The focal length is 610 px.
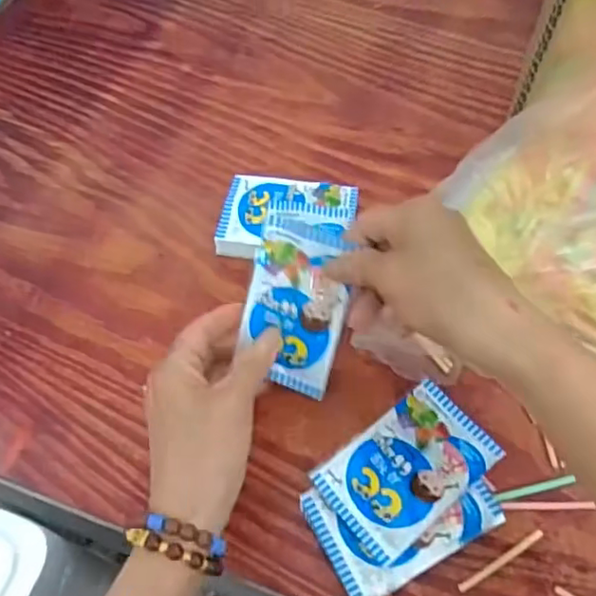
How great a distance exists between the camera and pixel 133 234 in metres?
0.511

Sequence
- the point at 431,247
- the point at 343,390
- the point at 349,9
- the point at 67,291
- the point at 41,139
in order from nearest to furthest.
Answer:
the point at 431,247, the point at 343,390, the point at 67,291, the point at 41,139, the point at 349,9

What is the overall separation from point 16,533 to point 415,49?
1.808 ft

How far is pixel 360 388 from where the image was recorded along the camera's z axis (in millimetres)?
440

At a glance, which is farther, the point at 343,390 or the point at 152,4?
the point at 152,4

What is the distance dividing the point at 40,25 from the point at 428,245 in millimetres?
576

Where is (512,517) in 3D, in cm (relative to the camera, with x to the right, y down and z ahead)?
(13.4, 13.8, 38.2)

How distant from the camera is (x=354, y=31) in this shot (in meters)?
0.639

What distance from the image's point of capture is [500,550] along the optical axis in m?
0.371

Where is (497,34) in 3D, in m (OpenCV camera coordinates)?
(0.207, -0.272, 0.629)

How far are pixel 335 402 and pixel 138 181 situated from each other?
0.878 ft

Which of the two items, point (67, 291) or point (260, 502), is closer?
point (260, 502)

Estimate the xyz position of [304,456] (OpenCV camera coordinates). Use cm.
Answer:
(0.4, 10.6, 40.5)

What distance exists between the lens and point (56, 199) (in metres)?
0.536

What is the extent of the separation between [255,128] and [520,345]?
14.67 inches

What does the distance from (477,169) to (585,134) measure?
8.7 centimetres

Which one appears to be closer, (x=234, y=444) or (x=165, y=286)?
(x=234, y=444)

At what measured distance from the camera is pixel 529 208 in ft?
1.479

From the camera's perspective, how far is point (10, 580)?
1.184 feet

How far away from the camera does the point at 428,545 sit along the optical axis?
1.177ft

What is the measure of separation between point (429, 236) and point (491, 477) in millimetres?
182

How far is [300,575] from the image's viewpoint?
1.215 ft

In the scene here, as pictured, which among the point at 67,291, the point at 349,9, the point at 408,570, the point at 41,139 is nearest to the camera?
the point at 408,570
